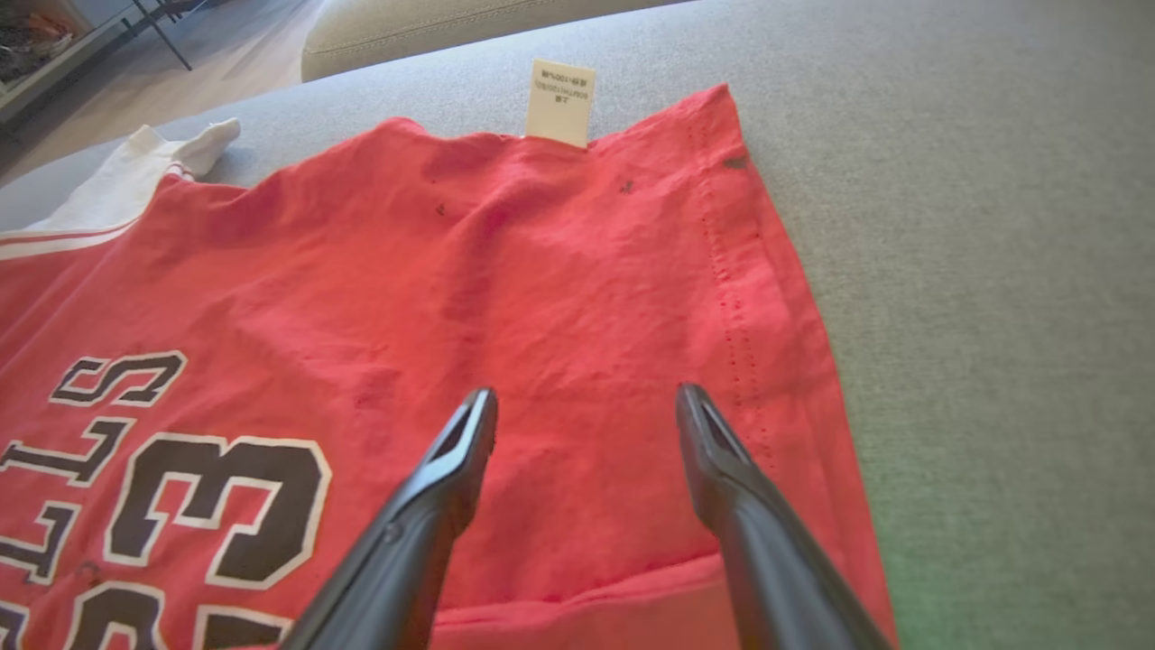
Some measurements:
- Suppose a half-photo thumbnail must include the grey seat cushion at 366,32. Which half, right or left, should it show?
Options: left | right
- left
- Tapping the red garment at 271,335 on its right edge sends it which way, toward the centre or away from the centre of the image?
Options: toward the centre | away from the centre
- away from the centre
